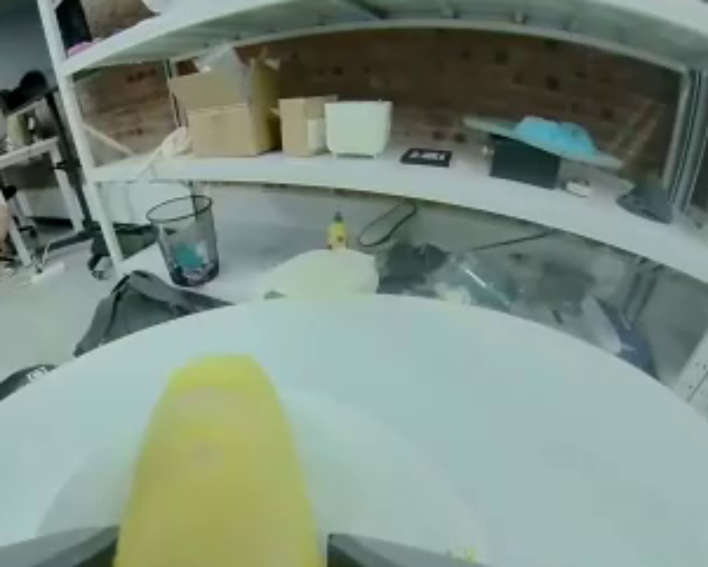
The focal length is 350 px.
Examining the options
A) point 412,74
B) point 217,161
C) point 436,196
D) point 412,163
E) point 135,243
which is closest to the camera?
point 436,196

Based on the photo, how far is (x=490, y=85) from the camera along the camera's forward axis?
1.137 meters

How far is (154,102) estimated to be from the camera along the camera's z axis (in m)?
1.545

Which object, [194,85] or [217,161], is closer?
[194,85]

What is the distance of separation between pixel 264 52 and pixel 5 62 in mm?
1661

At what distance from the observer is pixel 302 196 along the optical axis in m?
1.499

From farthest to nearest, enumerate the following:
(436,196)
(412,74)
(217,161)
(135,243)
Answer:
(135,243) > (412,74) > (217,161) > (436,196)

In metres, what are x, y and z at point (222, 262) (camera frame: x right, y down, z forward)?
(-0.481, -0.091, 1.279)

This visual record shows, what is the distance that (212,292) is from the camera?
111.4cm

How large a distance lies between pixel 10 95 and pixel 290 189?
1.763 m

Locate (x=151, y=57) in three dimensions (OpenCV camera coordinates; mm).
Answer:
(-692, -918, 1152)

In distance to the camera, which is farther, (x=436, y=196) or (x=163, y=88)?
(x=163, y=88)

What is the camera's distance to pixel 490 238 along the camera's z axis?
128.5cm

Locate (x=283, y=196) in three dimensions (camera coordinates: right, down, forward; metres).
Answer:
(-0.286, -0.378, 1.526)

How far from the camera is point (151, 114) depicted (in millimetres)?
1583

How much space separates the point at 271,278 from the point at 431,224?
76.0 cm

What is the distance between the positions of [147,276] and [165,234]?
0.975ft

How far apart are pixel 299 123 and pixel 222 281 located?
57.7cm

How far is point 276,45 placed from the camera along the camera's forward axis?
1285mm

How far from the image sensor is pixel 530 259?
1076 millimetres

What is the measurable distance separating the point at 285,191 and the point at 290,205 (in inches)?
2.47

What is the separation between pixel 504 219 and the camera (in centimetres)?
126.7

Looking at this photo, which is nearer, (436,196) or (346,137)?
(436,196)
